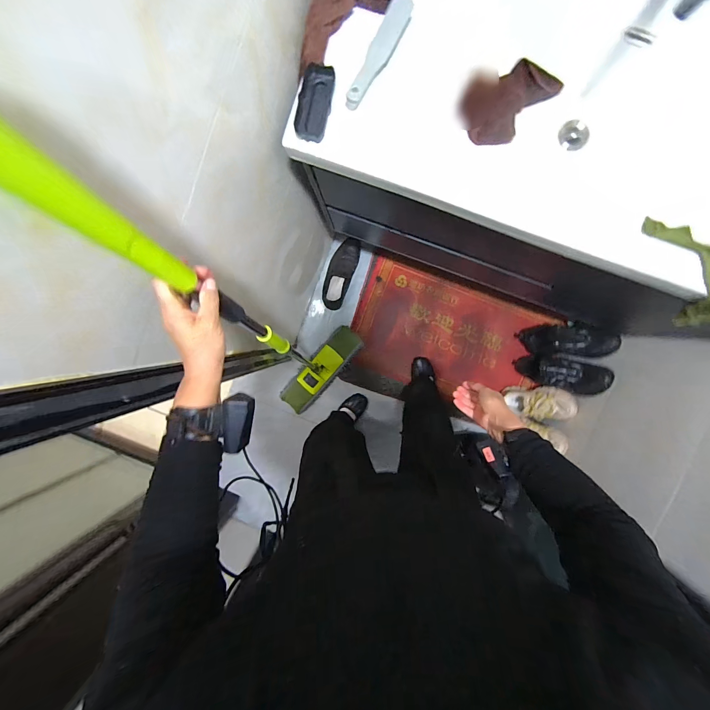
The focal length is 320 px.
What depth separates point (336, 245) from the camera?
51.68 inches

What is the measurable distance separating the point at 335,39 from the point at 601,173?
0.62 m

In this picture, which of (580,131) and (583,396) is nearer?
(580,131)

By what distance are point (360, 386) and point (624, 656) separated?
3.403ft

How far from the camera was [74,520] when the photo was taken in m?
1.23

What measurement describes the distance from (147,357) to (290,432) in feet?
3.25

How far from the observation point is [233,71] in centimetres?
42.2

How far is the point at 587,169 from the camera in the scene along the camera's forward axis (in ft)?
2.23

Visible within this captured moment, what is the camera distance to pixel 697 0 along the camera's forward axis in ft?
1.25

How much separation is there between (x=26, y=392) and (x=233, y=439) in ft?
0.68

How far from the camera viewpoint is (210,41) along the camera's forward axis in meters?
0.37

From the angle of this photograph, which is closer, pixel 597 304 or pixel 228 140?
pixel 228 140

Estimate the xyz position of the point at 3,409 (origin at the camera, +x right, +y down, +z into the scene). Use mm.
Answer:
(-335, 52, 304)

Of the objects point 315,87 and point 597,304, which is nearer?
point 315,87

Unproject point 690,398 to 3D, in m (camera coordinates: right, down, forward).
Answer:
(0.784, 0.101, 0.745)

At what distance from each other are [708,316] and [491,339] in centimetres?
73.6

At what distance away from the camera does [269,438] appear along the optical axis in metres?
1.37

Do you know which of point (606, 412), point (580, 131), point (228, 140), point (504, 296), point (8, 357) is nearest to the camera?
point (8, 357)

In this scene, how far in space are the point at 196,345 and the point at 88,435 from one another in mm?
1257

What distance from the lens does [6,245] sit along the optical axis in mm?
260

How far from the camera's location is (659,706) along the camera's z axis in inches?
13.63

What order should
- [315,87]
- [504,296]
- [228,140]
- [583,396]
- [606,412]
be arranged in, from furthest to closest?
1. [504,296]
2. [583,396]
3. [606,412]
4. [315,87]
5. [228,140]

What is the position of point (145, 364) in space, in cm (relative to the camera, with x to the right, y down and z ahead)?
(-30.1, 1.4, 45.7)
